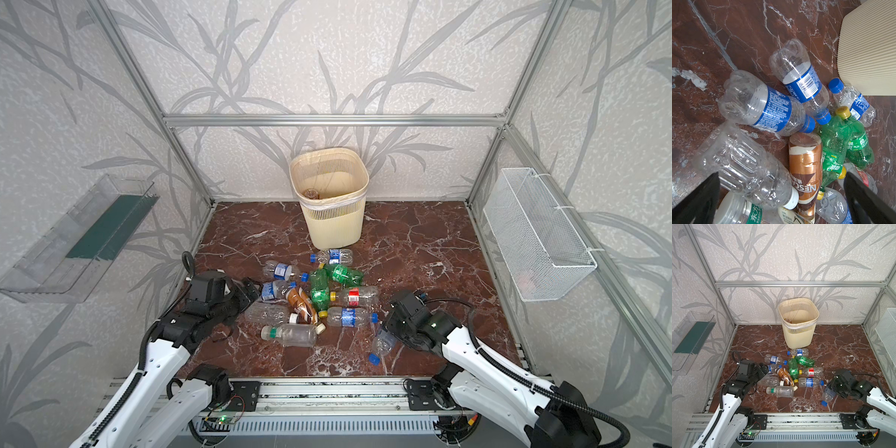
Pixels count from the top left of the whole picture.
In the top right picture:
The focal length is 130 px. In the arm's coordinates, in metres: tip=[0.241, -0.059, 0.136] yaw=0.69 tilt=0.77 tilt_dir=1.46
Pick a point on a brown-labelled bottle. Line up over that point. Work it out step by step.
Brown-labelled bottle: pixel (806, 165)
Where the gripper would land: (745, 155)
Error right in the image ≈ 0.102 m
Error up in the image ≈ -0.035 m
Image right, in the arm's axes = (cos(yaw), sin(yaw)) = (cos(0.69), sin(0.69)) = (0.771, 0.637)
Image up, in the arm's axes = (-sin(yaw), cos(yaw)) = (-0.637, 0.771)
Move = error right × image right + error up × image up = 0.102 × (0.771, 0.637) + (-0.035) × (-0.637, 0.771) = (0.101, 0.038) m
Goal = tip + move = (0.241, -0.059) + (0.101, 0.038) = (0.342, -0.021) m
Distance to move = √(0.101² + 0.038²) = 0.108 m
Already lined up (within 0.02 m)? 0.108 ≥ 0.02, so no
